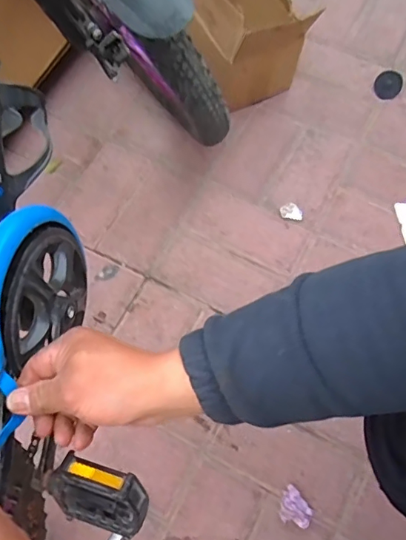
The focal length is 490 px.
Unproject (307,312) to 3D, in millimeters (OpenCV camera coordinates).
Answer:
(68, 29, 330)

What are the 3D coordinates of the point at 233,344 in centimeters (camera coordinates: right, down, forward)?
(2.0, 5.1, 33.5)

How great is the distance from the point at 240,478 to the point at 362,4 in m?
0.981

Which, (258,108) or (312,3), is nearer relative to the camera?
(258,108)

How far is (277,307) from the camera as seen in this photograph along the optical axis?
338mm

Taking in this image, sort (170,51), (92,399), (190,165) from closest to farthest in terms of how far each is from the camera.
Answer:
(92,399), (170,51), (190,165)

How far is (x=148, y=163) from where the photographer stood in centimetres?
86.3

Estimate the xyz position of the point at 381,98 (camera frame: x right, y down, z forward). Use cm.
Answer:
(31.1, -30.0, 94.1)

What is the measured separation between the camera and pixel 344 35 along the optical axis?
42.37 inches

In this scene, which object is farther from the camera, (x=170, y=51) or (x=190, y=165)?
(x=190, y=165)

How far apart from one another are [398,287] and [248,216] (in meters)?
0.526

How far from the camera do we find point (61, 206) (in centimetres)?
80.8

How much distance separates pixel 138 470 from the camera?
64.2cm

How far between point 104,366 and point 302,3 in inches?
40.96

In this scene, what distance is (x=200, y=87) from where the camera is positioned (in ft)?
1.980

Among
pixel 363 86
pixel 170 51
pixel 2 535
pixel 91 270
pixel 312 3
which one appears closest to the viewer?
pixel 2 535

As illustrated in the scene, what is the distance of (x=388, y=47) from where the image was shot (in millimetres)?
980

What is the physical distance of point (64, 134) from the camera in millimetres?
871

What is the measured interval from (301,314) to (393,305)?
0.183 ft

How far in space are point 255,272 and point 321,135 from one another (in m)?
0.312

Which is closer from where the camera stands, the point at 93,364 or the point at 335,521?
the point at 93,364

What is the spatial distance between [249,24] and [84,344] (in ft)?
2.841

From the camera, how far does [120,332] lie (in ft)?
2.407
